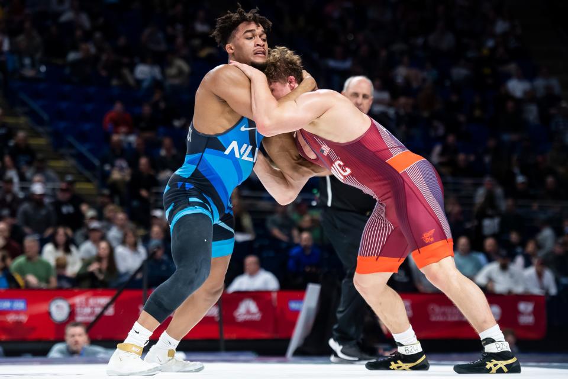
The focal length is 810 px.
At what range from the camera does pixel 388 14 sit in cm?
1773

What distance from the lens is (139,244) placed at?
9977 millimetres

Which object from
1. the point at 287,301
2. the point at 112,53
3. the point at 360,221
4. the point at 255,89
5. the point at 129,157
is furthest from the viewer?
the point at 112,53

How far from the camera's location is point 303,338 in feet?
22.4

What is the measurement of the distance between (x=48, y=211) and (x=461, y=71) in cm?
950

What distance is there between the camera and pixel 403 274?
7.00 meters

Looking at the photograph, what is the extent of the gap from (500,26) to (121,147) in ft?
32.8

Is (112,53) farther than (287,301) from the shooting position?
Yes

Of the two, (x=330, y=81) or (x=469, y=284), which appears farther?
(x=330, y=81)

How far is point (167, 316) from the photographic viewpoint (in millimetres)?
3998

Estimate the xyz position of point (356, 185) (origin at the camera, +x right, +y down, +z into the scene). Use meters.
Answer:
(0.41, -0.02, 4.53)

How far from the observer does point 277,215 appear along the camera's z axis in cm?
1138

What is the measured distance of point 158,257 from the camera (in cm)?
941

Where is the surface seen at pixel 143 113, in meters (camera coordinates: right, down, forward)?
(-2.24, -1.21, 12.90)

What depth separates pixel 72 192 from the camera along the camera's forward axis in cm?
1071

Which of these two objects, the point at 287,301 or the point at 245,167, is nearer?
the point at 245,167

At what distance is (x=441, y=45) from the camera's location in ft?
56.5

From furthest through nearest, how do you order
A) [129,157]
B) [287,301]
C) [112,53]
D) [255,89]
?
[112,53] → [129,157] → [287,301] → [255,89]

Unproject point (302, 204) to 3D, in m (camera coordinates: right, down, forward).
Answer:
(0.26, 0.21, 11.41)

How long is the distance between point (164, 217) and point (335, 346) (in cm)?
533

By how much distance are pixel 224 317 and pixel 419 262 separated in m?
4.98

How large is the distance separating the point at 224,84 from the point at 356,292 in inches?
81.7

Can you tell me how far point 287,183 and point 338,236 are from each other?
3.86 ft
